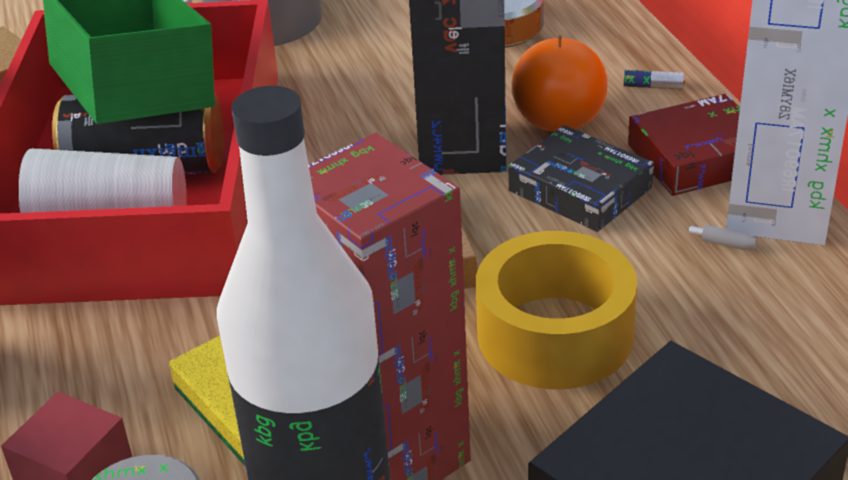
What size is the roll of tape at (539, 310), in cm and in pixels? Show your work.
True size ≈ 10.1 cm
Edges: (477, 310), (635, 310)
Apparent size = 635 - 477 = 158 px
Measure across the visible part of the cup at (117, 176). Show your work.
True size ≈ 11.7 cm
Edges: (19, 181), (184, 174)
Apparent size = √((184 - 19)² + (181 - 174)²) = 165 px
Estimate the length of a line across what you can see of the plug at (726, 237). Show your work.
True size ≈ 4.8 cm
Edges: (689, 229), (755, 244)
Apparent size = √((755 - 689)² + (244 - 229)²) = 68 px
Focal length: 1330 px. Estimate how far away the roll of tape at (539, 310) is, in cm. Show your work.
Depth = focal length · true size / apparent size = 1330 · 10.1 / 158 = 85.0 cm
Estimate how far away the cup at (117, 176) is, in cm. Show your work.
Depth = focal length · true size / apparent size = 1330 · 11.7 / 165 = 94.3 cm
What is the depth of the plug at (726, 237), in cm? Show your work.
Depth = focal length · true size / apparent size = 1330 · 4.8 / 68 = 93.9 cm
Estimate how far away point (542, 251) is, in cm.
90.0
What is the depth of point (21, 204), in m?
0.947
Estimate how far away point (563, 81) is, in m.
1.038
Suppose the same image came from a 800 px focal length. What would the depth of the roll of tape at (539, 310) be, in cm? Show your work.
Depth = focal length · true size / apparent size = 800 · 10.1 / 158 = 51.1 cm
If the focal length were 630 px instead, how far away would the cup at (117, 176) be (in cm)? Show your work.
Depth = focal length · true size / apparent size = 630 · 11.7 / 165 = 44.7 cm
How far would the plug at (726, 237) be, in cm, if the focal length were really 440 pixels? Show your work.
Depth = focal length · true size / apparent size = 440 · 4.8 / 68 = 31.1 cm
